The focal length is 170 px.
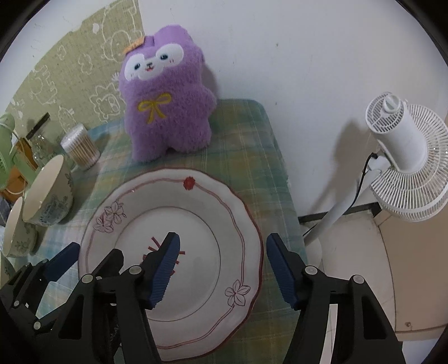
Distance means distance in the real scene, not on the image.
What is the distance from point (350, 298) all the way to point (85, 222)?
285 millimetres

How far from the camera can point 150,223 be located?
16.5 cm

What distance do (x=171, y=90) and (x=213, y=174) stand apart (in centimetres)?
11.8

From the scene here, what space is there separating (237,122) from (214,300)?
0.240 metres

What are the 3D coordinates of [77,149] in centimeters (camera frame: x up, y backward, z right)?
(7.3, -21.4, -25.4)

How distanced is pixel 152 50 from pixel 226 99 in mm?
175

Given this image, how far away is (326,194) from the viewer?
63.1 cm

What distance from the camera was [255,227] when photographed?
0.126 metres

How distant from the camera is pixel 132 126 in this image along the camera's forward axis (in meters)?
0.193

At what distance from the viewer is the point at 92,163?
0.829ft

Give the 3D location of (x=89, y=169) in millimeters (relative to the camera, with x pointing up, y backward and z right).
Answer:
(42, -249, -250)

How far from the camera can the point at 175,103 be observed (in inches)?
7.15

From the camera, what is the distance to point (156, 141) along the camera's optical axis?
204 mm

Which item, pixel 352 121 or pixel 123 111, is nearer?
pixel 123 111

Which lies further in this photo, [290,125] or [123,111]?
[290,125]

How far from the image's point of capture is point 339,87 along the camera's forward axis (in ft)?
0.884

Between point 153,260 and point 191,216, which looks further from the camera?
point 191,216
